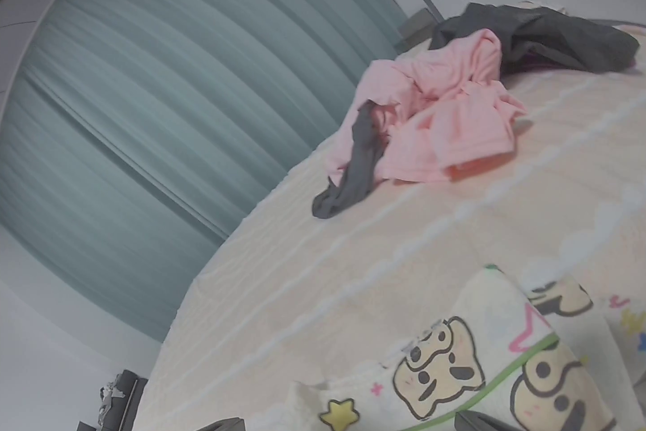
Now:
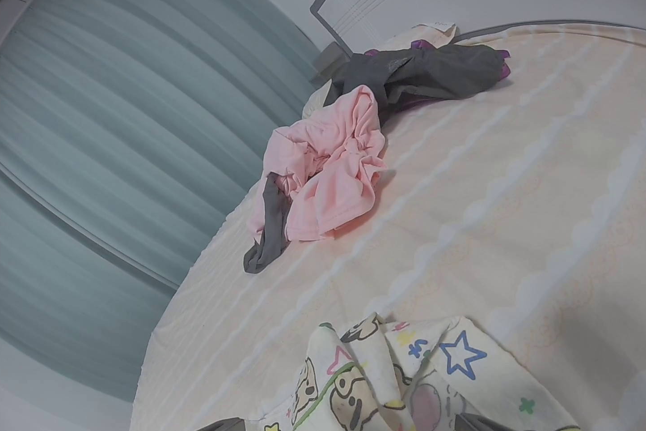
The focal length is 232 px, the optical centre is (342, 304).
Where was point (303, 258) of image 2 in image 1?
[402, 201]
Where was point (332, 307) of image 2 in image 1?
[460, 261]
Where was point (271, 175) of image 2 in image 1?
[366, 105]
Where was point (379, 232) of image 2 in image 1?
[528, 177]
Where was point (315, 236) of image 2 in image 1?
[422, 177]
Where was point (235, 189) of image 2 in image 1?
[301, 146]
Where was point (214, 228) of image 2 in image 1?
[276, 180]
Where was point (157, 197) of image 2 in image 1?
[220, 144]
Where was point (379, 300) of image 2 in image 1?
[545, 262]
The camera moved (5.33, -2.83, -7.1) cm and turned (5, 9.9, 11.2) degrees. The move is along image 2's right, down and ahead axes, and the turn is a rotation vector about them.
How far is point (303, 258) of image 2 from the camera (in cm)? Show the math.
Match in image 1: (402, 201)
Lens distortion: too large to triangulate
Depth by eye ≈ 30.0 cm
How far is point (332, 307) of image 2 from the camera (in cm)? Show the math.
Match in image 1: (460, 261)
Lens distortion: too large to triangulate
Depth by eye ≈ 21.6 cm
